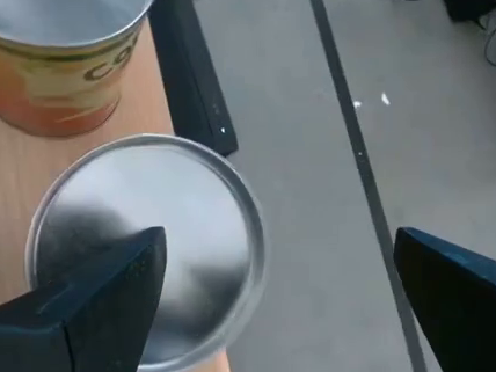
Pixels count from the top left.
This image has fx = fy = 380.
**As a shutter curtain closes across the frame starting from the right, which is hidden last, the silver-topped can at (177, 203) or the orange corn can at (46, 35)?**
the orange corn can

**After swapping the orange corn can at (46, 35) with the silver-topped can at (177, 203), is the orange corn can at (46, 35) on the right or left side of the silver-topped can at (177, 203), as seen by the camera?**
right

